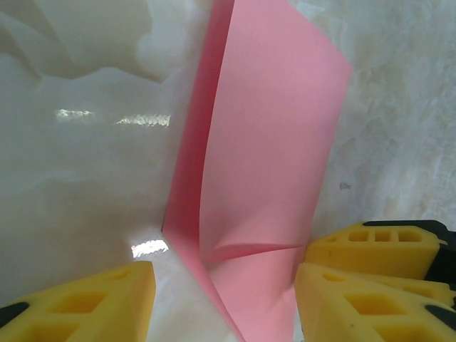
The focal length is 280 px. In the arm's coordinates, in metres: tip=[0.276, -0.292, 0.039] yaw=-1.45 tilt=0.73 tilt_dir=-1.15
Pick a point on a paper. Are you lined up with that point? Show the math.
Paper: pixel (271, 143)
Going straight down, the gripper lands at: (185, 247)
Offset right in the picture: about 0.045 m
Offset up in the picture: about 0.038 m
Picture right, in the arm's axes = (cos(yaw), sin(yaw)) = (cos(-1.45), sin(-1.45)) = (0.121, -0.993)
Picture up, in the arm's axes = (-sin(yaw), cos(yaw)) = (0.993, 0.121)
Move = offset right * picture right + offset up * picture up = 0.045 * (0.121, -0.993) + 0.038 * (0.993, 0.121) = (0.043, -0.040) m
Goal = tip + move = (0.276, -0.292) + (0.043, -0.040) = (0.319, -0.332) m
Length of the move = sqrt(0.043^2 + (-0.040)^2) = 0.059 m
Lined up (within 0.02 m)? 0.059 >= 0.02, so no
